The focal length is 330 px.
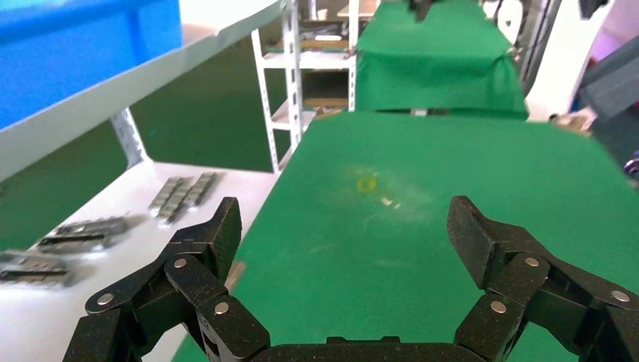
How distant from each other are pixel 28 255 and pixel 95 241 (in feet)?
0.34

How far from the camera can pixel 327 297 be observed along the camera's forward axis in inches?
15.78

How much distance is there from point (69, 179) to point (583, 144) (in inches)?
96.72

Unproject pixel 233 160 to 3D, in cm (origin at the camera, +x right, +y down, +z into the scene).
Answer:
(-55.6, -16.0, 211.2)

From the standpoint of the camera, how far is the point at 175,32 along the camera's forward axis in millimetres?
300

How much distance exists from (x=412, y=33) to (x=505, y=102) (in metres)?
0.49

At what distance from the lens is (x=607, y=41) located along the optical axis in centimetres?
300.8

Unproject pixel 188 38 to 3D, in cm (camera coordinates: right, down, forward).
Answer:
(-15.2, -16.9, 37.6)

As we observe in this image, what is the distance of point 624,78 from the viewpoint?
149.9 cm

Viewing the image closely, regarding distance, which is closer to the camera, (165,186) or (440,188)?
(440,188)

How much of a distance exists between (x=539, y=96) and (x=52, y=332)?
83.24 inches

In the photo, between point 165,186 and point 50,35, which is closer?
point 50,35

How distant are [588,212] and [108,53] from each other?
0.64 m

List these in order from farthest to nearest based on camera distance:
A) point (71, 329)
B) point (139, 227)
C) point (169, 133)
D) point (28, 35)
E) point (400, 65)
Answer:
1. point (169, 133)
2. point (400, 65)
3. point (139, 227)
4. point (71, 329)
5. point (28, 35)

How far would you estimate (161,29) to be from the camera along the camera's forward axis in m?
0.28

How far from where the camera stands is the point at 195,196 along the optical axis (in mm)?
720

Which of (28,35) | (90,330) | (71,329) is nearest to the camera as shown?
(90,330)

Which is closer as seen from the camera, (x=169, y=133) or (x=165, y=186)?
(x=165, y=186)

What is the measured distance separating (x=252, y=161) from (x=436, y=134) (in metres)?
1.56

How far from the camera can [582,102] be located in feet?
5.49

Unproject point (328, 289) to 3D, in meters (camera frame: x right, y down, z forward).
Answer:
(0.010, 0.131, 0.409)

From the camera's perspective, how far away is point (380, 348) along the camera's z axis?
71 millimetres

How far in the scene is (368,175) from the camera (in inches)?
23.37
